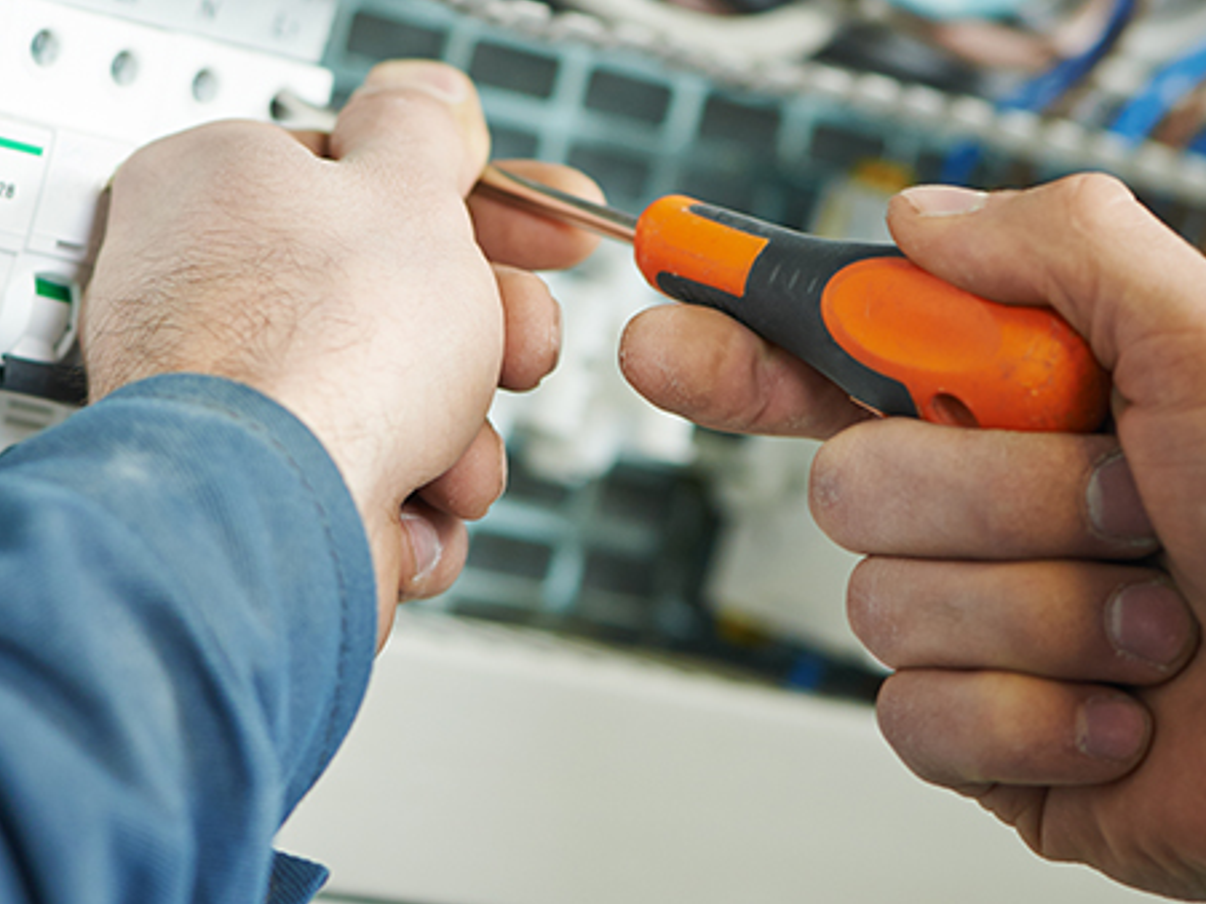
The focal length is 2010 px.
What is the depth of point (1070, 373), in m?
0.396
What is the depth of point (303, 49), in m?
0.460
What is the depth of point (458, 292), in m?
0.408
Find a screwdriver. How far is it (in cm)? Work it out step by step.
Pixel: (835, 308)
Edge pixels: (282, 100), (1108, 413)
Apparent size = sqrt((1108 - 282)^2 + (413 - 100)^2) = 883 px
Physical size ≈ 17.5 cm
Distance = focal length * physical size / apparent size = 2010 * 17.5 / 883 = 39.8 cm
